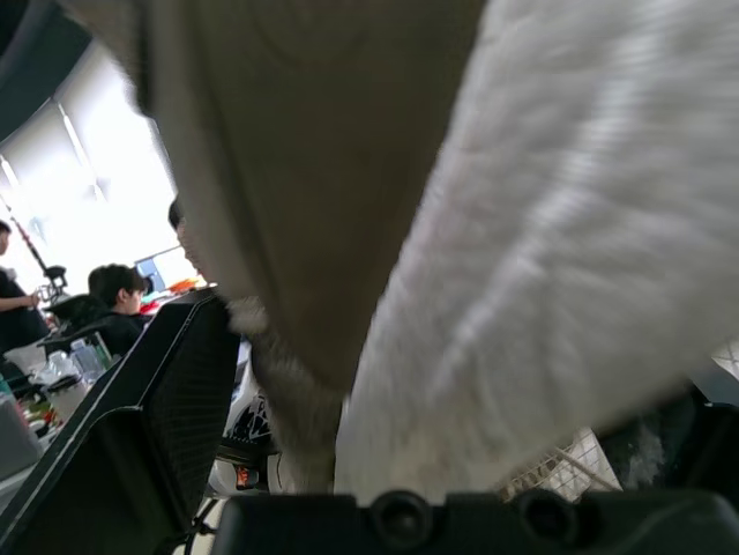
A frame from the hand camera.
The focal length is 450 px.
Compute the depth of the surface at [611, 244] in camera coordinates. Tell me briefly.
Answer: Close to 6.8 centimeters.
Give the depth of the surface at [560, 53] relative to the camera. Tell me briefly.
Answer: Approximately 7.3 centimeters.
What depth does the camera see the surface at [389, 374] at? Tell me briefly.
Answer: 7.2 centimeters, roughly.
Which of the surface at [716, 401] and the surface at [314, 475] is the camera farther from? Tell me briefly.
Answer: the surface at [314, 475]
